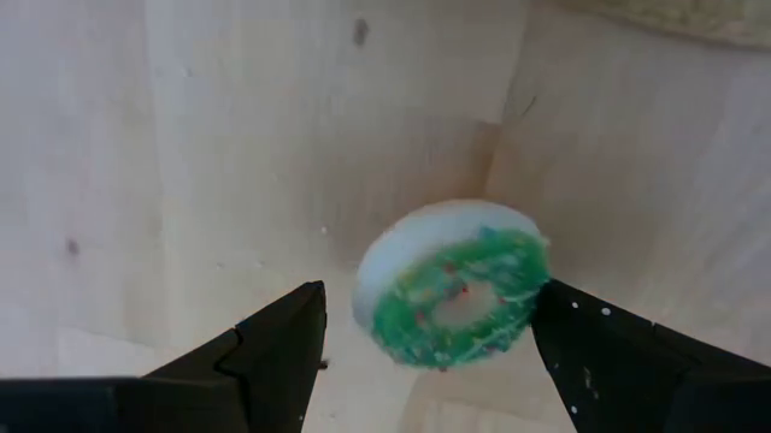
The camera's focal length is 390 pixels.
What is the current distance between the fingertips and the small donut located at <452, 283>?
It's 1.9 centimetres.

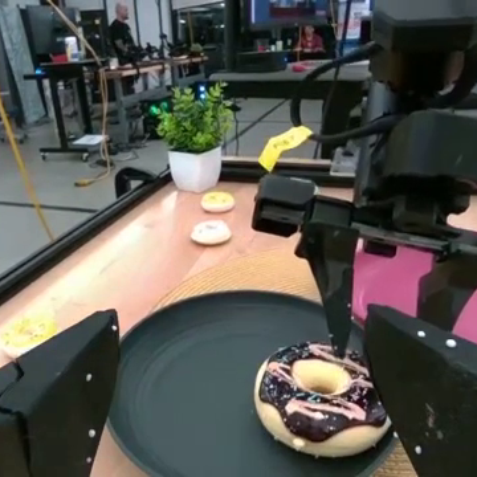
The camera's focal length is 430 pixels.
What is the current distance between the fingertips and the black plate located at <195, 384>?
It's 21.0 centimetres.

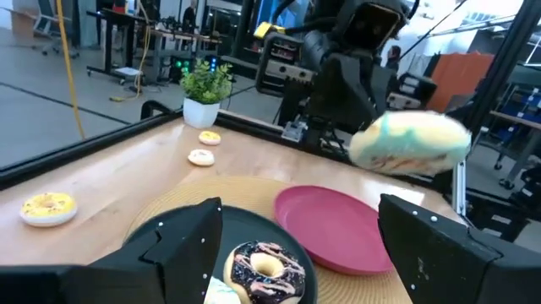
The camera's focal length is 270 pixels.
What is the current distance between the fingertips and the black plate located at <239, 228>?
It's 26.1 centimetres.

